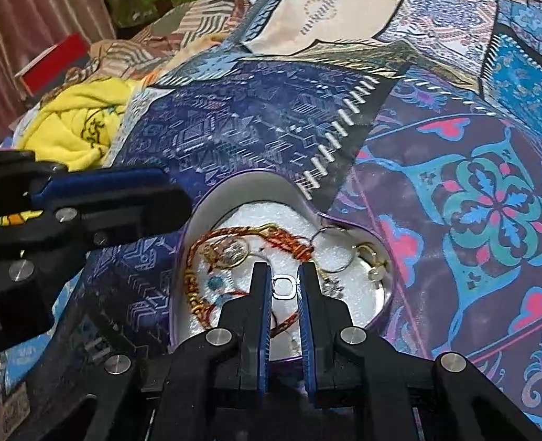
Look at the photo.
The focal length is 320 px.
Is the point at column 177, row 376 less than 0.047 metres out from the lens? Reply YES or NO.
NO
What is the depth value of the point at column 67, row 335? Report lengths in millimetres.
Around 166 millimetres
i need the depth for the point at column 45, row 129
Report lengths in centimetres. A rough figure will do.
Around 40 centimetres
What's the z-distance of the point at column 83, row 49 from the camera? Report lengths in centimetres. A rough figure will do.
Around 93 centimetres
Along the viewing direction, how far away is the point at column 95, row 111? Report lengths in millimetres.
Around 417 millimetres
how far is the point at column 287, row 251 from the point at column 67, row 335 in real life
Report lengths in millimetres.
Around 149 millimetres
